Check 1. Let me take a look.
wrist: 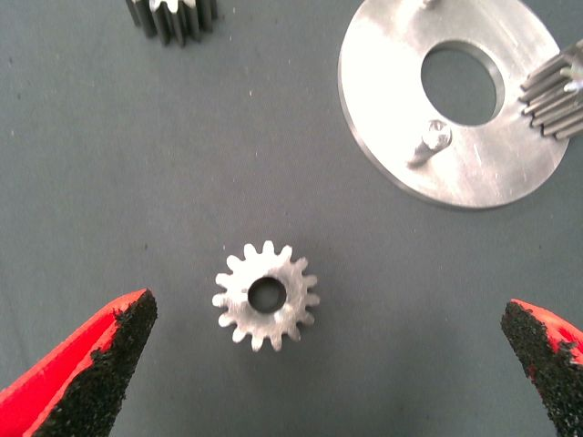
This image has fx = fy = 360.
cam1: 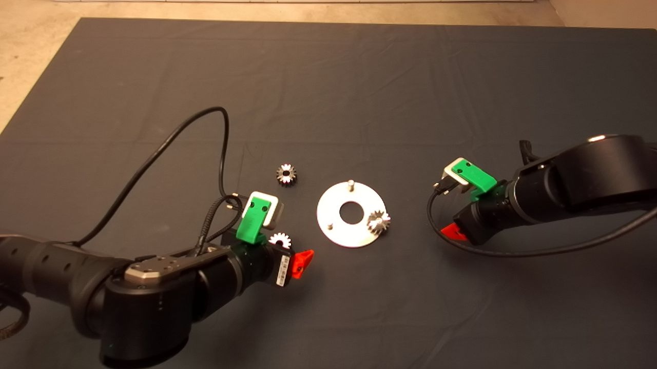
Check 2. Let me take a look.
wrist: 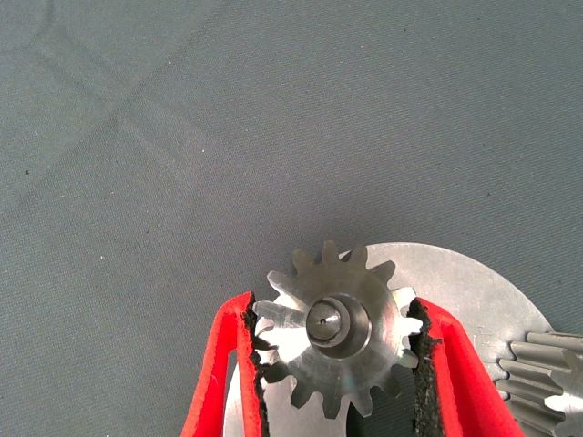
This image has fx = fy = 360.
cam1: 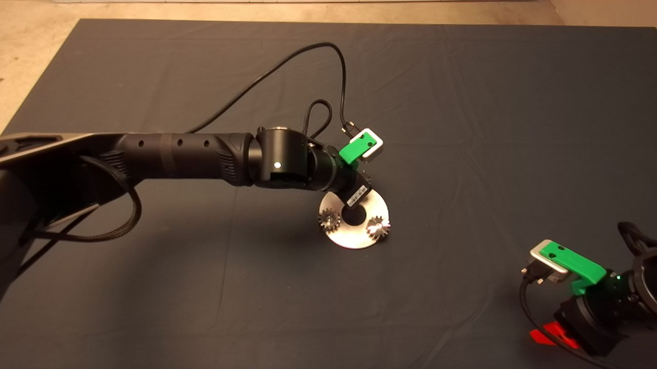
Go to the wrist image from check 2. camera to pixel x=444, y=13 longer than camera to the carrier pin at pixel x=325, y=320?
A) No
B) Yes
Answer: B
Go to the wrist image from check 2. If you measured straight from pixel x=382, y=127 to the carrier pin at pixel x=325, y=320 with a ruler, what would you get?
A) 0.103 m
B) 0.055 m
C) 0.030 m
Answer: A
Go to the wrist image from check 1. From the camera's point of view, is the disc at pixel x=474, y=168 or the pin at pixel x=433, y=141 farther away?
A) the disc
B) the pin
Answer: A
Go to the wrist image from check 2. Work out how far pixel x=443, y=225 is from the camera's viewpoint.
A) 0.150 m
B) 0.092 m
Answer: A
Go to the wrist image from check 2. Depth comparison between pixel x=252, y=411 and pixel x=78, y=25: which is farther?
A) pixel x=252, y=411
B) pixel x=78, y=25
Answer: B
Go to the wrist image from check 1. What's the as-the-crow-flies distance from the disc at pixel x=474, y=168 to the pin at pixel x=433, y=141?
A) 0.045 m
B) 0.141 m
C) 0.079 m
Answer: A
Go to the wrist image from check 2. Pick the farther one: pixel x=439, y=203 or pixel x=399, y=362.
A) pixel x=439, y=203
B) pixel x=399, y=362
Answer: A
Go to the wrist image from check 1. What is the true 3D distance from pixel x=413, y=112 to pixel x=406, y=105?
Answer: 0.005 m
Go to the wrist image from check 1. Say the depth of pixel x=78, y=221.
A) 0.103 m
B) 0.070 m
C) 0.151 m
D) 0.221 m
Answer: C
